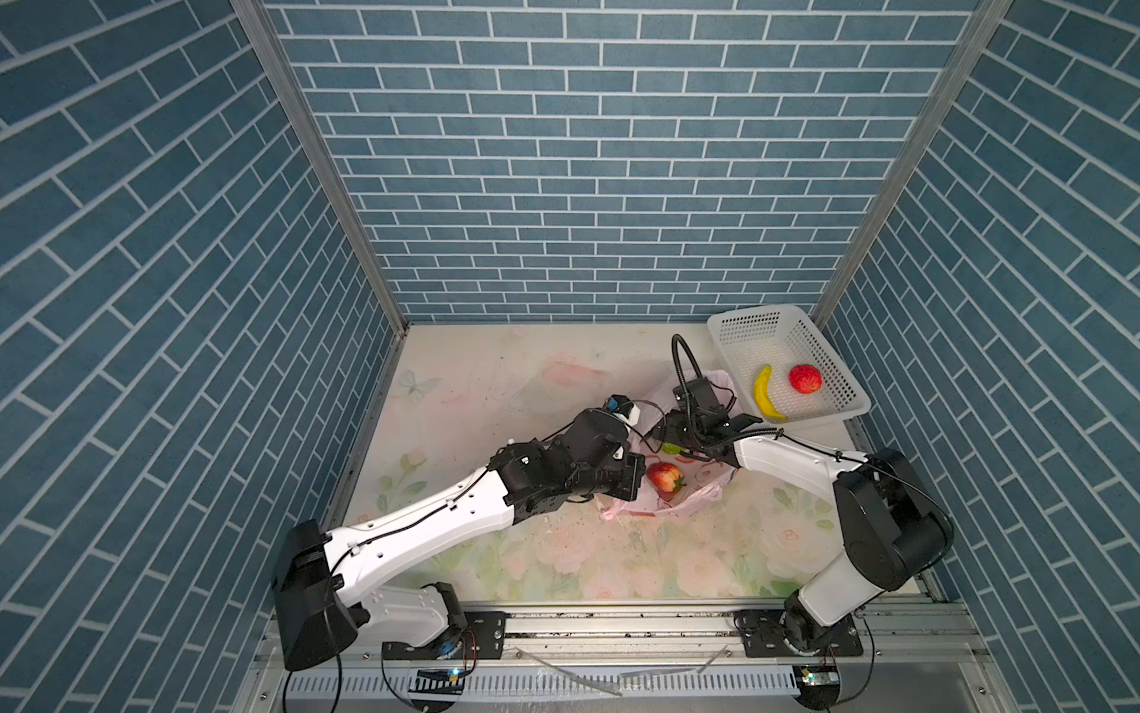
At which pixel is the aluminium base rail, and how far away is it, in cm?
(627, 634), 76.6 cm
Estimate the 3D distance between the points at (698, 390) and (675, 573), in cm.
36.4
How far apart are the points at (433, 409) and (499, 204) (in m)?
0.52
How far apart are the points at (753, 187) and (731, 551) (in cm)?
77.1
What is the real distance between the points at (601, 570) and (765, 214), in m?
0.85
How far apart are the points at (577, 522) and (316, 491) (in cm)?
54.1
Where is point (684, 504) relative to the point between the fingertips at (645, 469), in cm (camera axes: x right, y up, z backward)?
6.7, -6.1, -0.8
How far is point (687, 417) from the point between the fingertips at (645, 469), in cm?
11.0
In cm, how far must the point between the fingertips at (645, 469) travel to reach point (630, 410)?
11.9
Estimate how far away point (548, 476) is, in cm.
51.4
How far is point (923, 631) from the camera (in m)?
0.77
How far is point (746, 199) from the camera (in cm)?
99.0
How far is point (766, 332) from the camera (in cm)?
118.6
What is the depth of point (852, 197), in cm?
99.2
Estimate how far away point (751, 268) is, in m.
1.14
